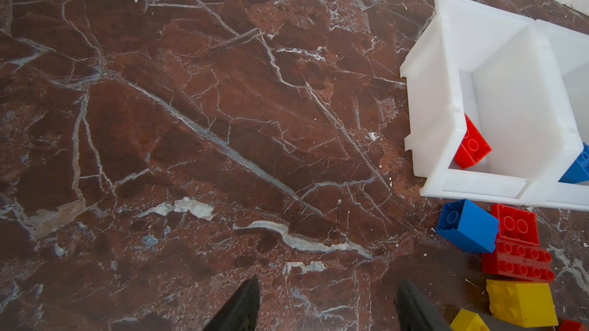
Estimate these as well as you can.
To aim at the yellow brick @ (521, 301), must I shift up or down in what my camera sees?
In image space, the end effector points at the yellow brick @ (521, 301) after moving down.
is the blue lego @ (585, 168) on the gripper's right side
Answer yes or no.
yes
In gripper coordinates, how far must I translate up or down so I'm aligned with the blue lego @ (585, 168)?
In the tool frame, the vertical correction needed to align with the blue lego @ (585, 168) is 3.5 cm down.
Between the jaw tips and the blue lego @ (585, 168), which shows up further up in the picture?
The blue lego @ (585, 168) is further up in the picture.
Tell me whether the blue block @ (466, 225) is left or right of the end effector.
To line up with the blue block @ (466, 225), the gripper must shift right.
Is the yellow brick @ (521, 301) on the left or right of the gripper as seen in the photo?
To bring the tool in line with the yellow brick @ (521, 301), nudge it right.
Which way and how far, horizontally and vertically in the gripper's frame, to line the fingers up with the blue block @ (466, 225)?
Aligning the claw with the blue block @ (466, 225) in the end effector's frame takes 13.0 cm to the right and 5.7 cm down.
